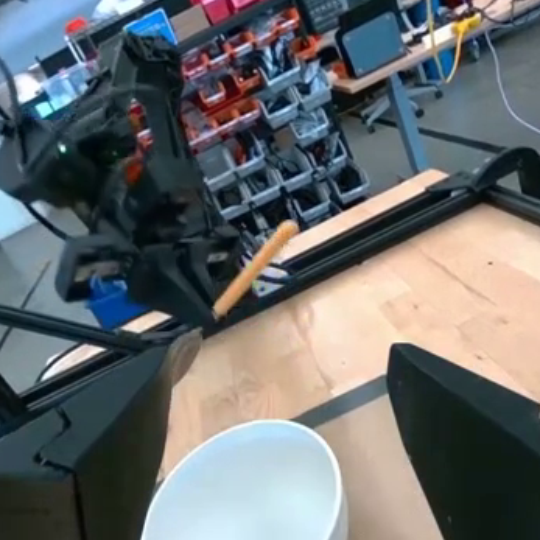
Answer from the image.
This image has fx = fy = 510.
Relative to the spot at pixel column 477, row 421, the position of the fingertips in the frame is higher.
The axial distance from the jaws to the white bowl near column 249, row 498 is 22.6 centimetres.
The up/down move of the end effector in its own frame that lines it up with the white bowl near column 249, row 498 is 25.7 centimetres down.
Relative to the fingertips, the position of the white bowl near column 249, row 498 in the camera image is lower.
